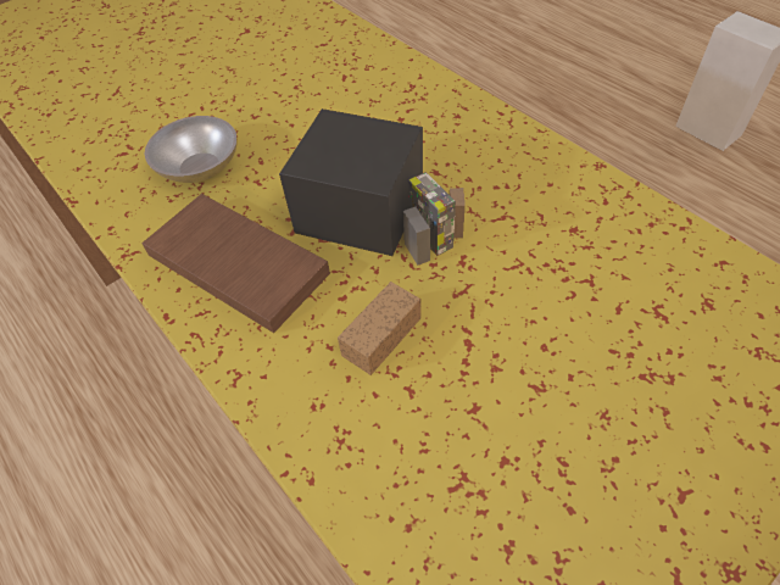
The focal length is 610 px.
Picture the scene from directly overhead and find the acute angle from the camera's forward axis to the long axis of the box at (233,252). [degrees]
51
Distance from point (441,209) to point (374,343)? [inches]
6.3
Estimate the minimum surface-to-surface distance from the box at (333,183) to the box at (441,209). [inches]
0.2
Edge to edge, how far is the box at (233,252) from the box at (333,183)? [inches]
1.0
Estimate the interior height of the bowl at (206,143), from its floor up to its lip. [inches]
1.4
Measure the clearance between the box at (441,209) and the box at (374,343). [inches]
3.1
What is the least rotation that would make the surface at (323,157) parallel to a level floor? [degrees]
0
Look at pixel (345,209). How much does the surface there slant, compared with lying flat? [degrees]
90
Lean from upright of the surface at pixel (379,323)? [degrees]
90
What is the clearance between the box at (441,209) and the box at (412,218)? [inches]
0.2
